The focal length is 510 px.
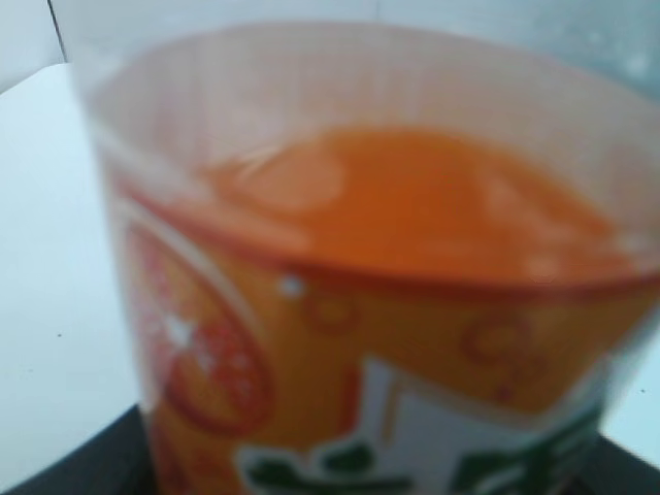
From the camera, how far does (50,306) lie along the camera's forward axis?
0.223 metres

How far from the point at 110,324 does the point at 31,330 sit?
0.032m

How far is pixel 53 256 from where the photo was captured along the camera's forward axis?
24.8cm

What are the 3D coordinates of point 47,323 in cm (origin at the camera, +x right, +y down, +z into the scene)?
(-11.9, 3.9, 21.5)

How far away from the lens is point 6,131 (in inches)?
13.10

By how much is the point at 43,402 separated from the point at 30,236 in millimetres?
104

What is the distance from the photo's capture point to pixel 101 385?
19.2 centimetres

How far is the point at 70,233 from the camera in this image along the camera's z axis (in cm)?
26.1

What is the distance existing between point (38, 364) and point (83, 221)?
0.091 m

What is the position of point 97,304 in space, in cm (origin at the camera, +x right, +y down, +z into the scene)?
(-10.2, 3.2, 22.3)

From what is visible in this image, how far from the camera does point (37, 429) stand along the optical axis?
178 mm

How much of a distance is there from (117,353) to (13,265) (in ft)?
0.271

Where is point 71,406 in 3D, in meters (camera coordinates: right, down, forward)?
(-0.093, 0.064, 0.185)

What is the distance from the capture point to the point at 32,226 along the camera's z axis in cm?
26.5

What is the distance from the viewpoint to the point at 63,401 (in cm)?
18.7

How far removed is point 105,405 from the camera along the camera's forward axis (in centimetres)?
18.6
